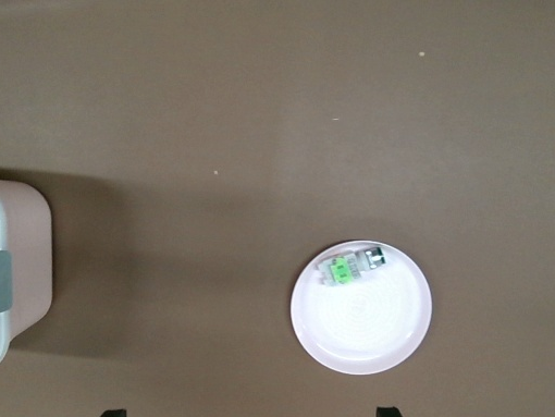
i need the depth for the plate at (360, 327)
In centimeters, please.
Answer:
57.7 cm
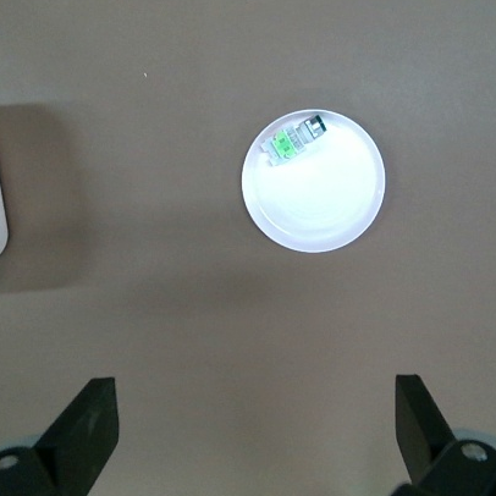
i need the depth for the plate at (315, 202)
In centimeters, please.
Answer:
62.8 cm
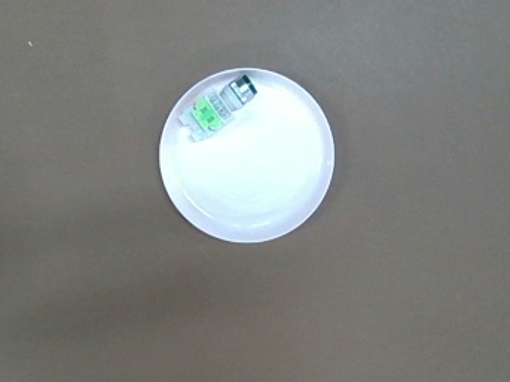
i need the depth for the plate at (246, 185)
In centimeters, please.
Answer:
62.7 cm
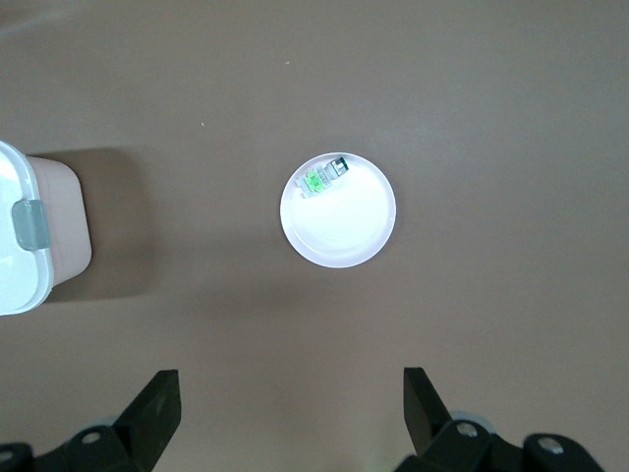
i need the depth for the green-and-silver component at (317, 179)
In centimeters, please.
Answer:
59.1 cm
